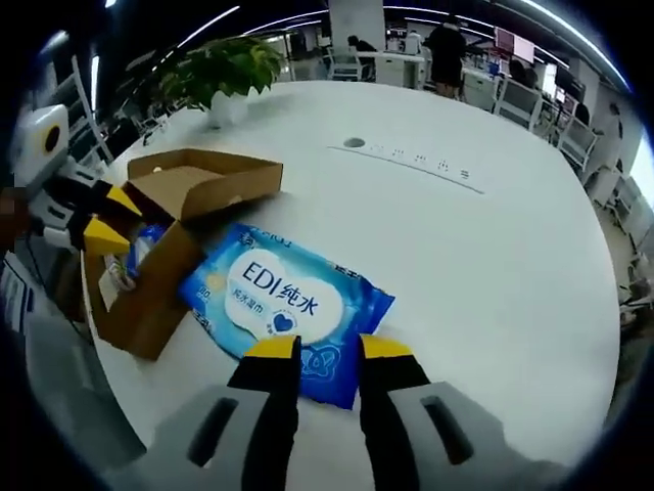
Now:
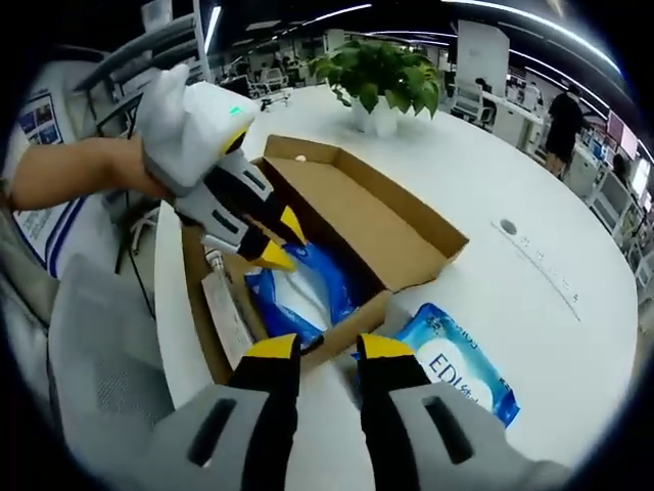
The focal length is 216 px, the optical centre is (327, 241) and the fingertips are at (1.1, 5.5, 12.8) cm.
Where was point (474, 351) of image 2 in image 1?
[290, 249]
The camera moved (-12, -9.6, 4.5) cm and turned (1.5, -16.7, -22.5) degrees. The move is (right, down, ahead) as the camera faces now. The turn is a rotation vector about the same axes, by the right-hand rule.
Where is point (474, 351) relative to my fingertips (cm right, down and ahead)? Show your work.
Match in image 1: (290, 249)
Lens distortion: too large to triangulate
Estimated depth ≈ 15.2 cm
Right of the camera ≈ 14.2 cm
Down from the camera ≈ 10.6 cm
From the fingertips = (right, down, depth) − fingertips = (14.2, 10.6, 15.2) − (1.1, 5.5, 12.8) = (13.1, 5.1, 2.4) cm
Between the fingers? no
